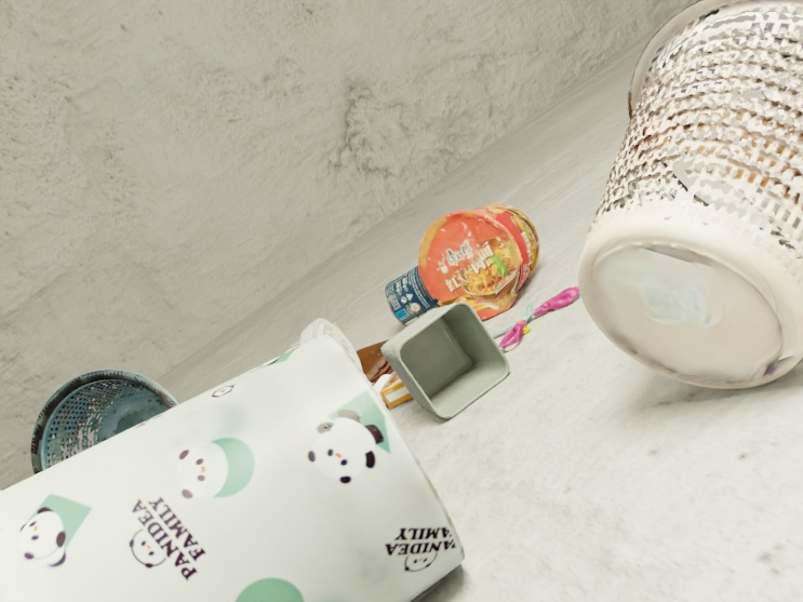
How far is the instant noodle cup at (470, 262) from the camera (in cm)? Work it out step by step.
Opposite edges: (417, 259), (538, 259)
True span ≈ 15.2 cm
Apparent span = 538 - 417 = 121 px
Focal length ≈ 990 px
Distance from the camera = focal length * true span / apparent span = 990 * 15.2 / 121 = 124.4 cm
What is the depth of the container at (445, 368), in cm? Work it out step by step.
Opposite edges: (417, 319), (477, 400)
True span ≈ 10.4 cm
Apparent span = sqrt((477 - 417)^2 + (400 - 319)^2) = 101 px
Distance from the camera = focal length * true span / apparent span = 990 * 10.4 / 101 = 101.9 cm
